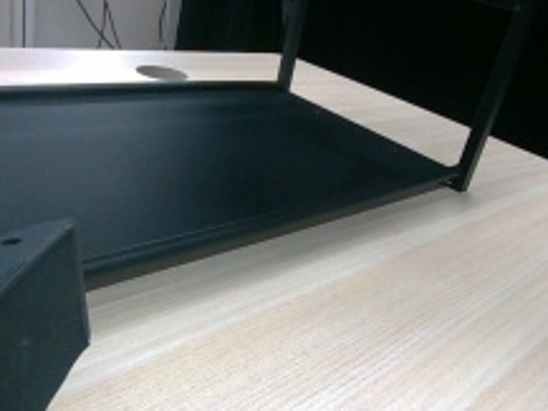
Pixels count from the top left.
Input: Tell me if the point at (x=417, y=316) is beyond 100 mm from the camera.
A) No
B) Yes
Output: B
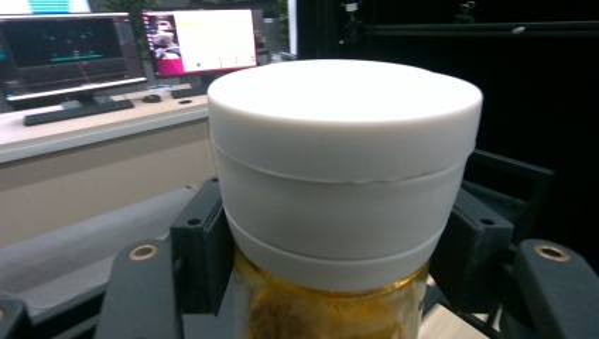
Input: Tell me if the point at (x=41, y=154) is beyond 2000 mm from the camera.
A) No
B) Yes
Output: A
